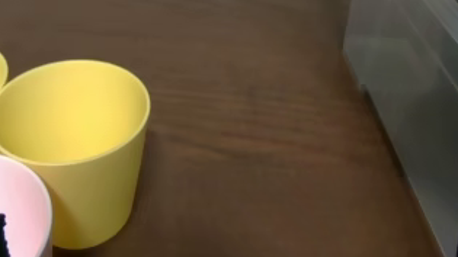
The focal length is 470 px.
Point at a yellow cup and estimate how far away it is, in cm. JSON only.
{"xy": [70, 111], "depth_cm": 27.4}
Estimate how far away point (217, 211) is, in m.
0.29
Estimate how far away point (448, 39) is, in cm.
25.5
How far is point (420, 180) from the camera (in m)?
0.31
